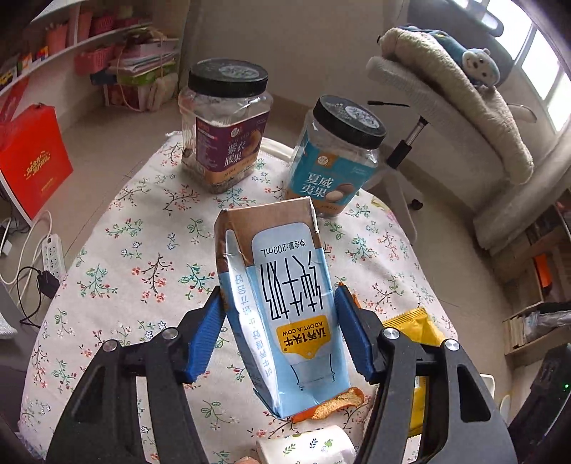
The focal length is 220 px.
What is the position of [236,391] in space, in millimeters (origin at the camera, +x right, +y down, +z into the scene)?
(-45, 156, 178)

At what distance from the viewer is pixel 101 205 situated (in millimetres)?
496

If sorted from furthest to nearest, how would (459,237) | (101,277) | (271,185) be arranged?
(459,237) > (271,185) > (101,277)

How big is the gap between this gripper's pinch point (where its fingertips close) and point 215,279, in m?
0.13

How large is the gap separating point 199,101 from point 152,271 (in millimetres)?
196

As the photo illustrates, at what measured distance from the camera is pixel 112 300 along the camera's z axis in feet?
0.60

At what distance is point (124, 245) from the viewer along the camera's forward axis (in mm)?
218

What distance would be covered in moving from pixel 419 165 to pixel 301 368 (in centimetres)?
133.8

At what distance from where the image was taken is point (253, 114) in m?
0.23

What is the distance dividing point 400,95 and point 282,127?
0.67m

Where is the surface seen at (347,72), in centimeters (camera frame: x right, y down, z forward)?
(31.3, -77.6, 79.3)

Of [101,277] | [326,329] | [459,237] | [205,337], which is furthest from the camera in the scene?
[459,237]

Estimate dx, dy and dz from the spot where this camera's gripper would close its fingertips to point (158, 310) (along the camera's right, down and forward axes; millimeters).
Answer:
(-130, 44, 68)

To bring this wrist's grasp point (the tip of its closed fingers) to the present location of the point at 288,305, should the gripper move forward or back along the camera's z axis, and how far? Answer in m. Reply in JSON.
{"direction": "back", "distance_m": 0.024}

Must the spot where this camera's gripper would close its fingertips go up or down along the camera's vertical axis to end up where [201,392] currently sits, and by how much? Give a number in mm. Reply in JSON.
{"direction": "down", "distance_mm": 118}

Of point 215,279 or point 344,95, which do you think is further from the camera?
point 344,95

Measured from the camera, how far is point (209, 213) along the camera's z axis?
27.6 cm

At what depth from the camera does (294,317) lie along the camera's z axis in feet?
0.35

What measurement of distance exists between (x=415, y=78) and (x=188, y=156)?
50.2 cm

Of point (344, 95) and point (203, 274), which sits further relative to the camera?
point (344, 95)

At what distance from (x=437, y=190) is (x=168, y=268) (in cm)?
144.6

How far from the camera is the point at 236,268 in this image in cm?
10.2

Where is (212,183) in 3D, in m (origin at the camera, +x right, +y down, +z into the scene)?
(-0.093, -0.071, 0.284)

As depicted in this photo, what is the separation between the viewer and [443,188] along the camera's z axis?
3.549 ft

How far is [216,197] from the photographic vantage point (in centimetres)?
29.5

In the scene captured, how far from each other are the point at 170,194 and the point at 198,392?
0.25 meters
